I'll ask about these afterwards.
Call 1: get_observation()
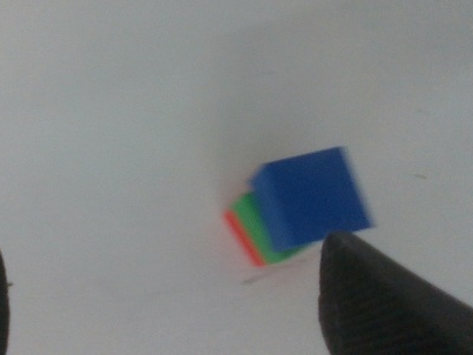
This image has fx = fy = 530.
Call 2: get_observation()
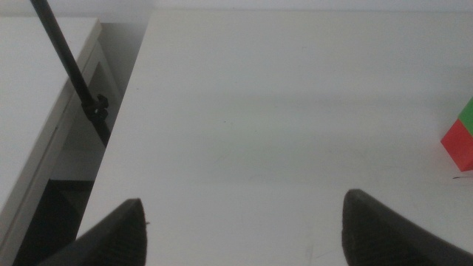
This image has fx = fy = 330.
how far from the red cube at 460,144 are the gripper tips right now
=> about 397mm
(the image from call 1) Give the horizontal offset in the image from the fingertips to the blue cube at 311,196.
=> 92mm right
